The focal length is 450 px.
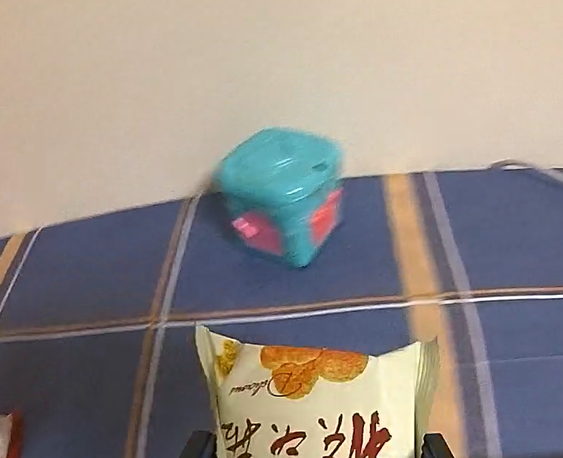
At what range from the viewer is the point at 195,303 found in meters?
0.361

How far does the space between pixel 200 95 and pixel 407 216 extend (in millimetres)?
218

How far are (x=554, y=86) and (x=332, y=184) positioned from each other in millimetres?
254

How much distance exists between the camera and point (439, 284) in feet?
1.110

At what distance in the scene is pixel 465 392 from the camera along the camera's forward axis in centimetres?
27.0

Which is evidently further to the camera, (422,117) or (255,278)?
(422,117)

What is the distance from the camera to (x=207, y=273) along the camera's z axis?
0.384 metres

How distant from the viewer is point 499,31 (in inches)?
13.60

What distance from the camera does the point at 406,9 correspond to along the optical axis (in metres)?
0.343

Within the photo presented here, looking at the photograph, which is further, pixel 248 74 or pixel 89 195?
pixel 89 195

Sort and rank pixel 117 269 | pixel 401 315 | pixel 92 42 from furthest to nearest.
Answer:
pixel 117 269
pixel 92 42
pixel 401 315

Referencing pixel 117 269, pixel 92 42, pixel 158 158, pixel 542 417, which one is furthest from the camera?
pixel 158 158

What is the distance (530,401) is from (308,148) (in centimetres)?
24.7

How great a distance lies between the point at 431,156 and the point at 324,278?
181 mm

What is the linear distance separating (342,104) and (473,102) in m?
0.126

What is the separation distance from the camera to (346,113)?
411 mm

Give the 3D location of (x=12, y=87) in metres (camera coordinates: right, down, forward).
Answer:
(-0.264, -0.153, 0.378)

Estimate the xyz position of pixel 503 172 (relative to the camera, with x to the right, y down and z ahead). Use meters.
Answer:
(0.228, -0.067, 0.431)

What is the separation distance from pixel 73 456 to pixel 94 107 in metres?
0.309

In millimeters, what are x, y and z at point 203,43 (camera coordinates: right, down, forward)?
(-68, -163, 367)

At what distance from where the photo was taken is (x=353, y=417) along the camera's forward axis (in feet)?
0.346

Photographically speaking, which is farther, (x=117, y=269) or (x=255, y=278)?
(x=117, y=269)

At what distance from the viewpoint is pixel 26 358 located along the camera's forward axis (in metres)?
0.350
